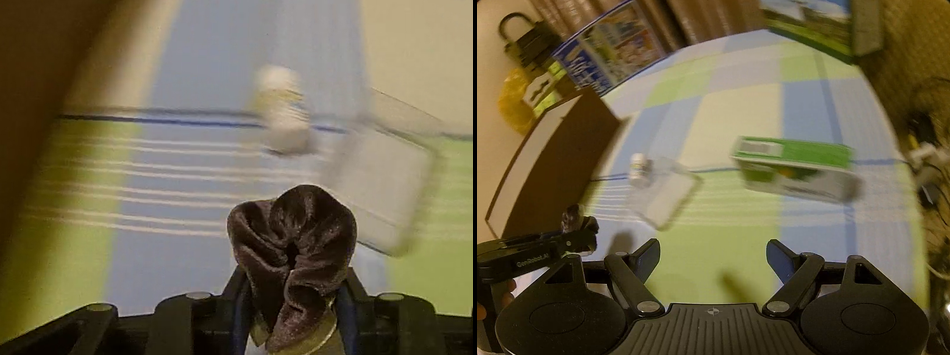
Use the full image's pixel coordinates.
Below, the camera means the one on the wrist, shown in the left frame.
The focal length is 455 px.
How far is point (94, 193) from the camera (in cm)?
23.5
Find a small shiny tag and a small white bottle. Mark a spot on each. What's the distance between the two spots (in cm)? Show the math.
Small shiny tag: pixel (299, 350), depth ≈ 12.6 cm
Small white bottle: pixel (282, 112), depth ≈ 25.4 cm
Offset across the image ≈ 8.5 cm
Depth offset = 25.4 - 12.6 = 12.8 cm
Total distance = √(offset across the image² + depth offset²) = √(8.5² + 12.8²) = 15.4 cm
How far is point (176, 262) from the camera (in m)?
0.219
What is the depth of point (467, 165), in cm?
27.8
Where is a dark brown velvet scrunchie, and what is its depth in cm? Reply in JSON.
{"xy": [293, 252], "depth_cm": 12.9}
